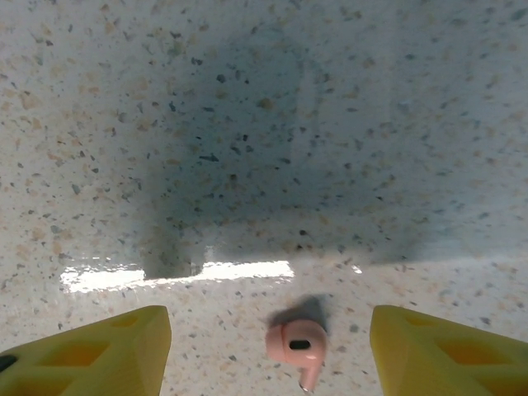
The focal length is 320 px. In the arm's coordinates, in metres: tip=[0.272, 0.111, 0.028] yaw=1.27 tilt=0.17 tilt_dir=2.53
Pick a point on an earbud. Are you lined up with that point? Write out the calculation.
Earbud: at (297, 345)
Where the gripper would land: (266, 287)
Error right in the picture ≈ 0.010 m
Error up in the picture ≈ -0.015 m
Picture right, in the arm's axes = (cos(yaw), sin(yaw)) = (cos(1.27), sin(1.27)) = (0.296, 0.955)
Picture up, in the arm's axes = (-sin(yaw), cos(yaw)) = (-0.955, 0.296)
Move = error right × picture right + error up × picture up = 0.010 × (0.296, 0.955) + (-0.015) × (-0.955, 0.296) = (0.017, 0.005) m
New position = tip + move = (0.272, 0.111) + (0.017, 0.005) = (0.289, 0.116) m
Distance to move = √(0.017² + 0.005²) = 0.018 m
Lined up (within 0.02 m)? 0.018 < 0.02, so yes
